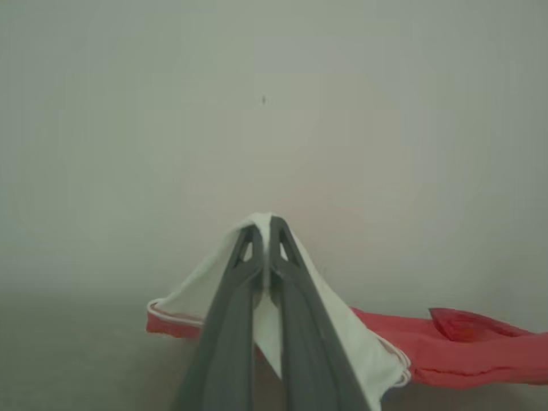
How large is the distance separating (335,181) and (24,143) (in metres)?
0.410

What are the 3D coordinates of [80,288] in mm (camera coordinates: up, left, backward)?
(-122, 284, -375)

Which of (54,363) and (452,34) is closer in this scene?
(54,363)

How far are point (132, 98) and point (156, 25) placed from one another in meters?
0.086

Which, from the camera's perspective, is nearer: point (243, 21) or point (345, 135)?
point (243, 21)

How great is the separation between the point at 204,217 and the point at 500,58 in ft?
1.626

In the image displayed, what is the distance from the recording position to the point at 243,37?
1.092 feet

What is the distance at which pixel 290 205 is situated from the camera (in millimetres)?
415

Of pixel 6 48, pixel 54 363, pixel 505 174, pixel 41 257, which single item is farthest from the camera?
pixel 505 174

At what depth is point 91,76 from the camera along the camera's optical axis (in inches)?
11.94

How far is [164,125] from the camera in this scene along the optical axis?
13.35 inches

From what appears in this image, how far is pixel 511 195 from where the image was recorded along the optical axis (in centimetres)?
51.5

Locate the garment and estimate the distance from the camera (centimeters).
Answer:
(488, 351), 27.5 centimeters

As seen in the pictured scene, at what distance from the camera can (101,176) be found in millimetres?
338

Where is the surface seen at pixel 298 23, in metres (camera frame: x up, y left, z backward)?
(0.223, -0.029, -0.344)

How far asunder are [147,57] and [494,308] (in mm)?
803

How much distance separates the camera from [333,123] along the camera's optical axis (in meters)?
0.392

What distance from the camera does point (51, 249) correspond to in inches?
13.69
